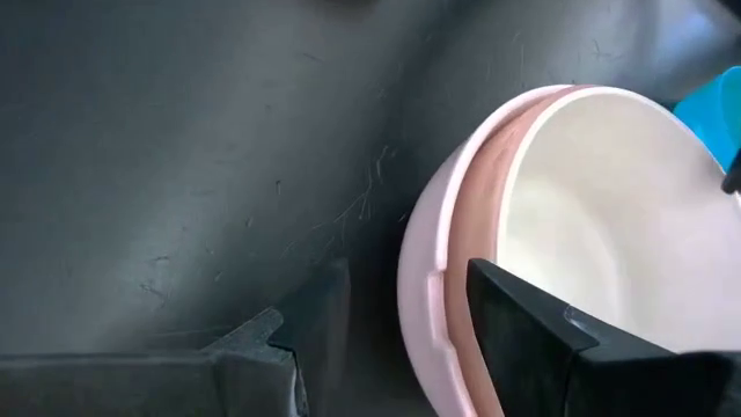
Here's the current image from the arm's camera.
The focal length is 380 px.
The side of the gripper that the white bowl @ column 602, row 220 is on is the right.
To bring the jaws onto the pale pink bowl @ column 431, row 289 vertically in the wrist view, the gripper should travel 8 mm down.
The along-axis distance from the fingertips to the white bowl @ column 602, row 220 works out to 97 mm.
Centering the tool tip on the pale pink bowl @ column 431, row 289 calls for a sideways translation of 8 mm right.
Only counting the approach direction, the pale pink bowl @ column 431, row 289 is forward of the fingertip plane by 6 mm.
